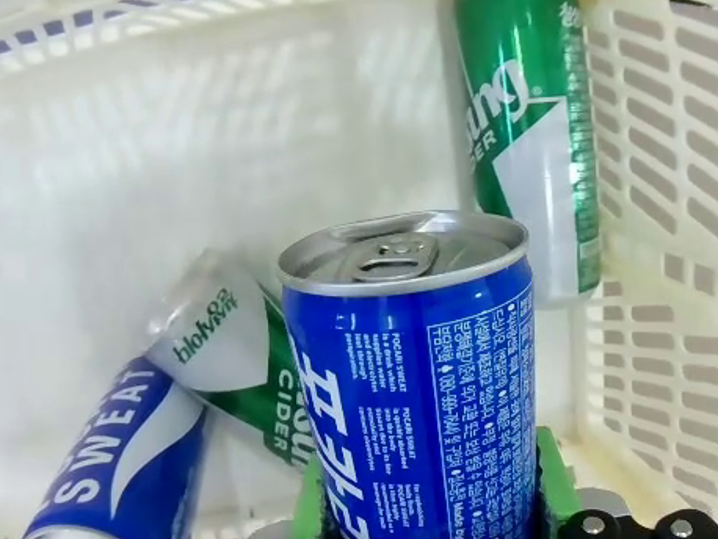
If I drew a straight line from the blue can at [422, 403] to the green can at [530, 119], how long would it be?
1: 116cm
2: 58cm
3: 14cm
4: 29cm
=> 3
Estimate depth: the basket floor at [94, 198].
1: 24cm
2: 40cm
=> 1
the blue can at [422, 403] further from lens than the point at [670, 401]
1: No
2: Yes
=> 1
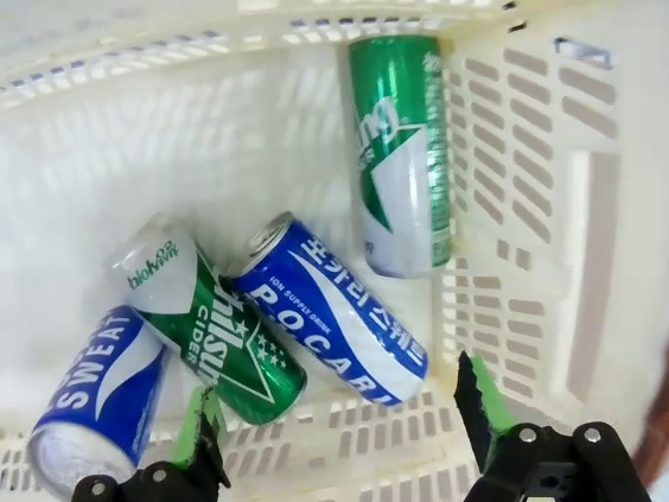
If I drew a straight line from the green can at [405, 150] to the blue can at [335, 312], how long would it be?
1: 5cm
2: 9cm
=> 2
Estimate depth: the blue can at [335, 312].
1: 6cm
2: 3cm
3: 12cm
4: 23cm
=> 4
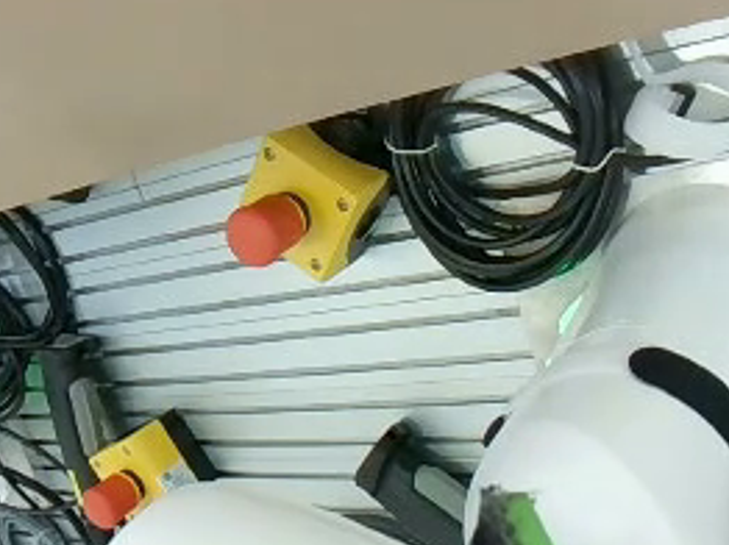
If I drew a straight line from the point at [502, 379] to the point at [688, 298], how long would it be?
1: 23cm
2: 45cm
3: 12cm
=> 1
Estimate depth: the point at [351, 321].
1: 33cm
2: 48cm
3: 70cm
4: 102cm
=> 3
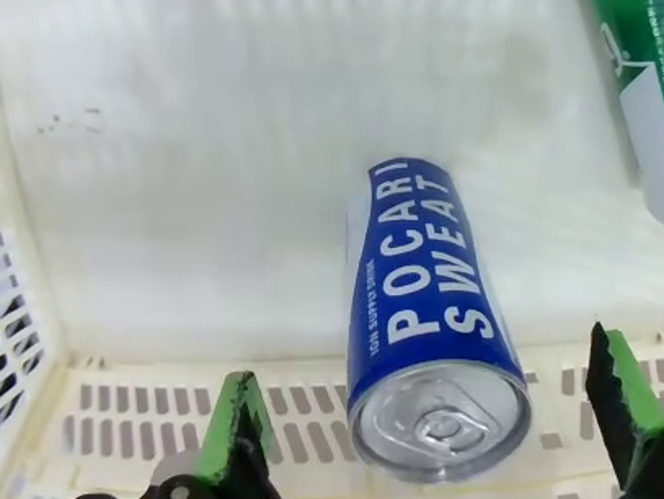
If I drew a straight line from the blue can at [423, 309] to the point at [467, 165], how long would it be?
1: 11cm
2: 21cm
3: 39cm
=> 1
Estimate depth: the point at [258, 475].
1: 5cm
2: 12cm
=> 2
